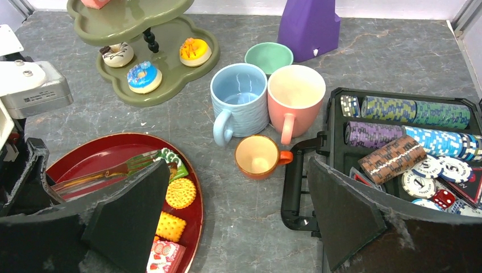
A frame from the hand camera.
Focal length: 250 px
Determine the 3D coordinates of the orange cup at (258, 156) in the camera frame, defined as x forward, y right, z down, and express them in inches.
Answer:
(14.1, 1.1, 1.1)
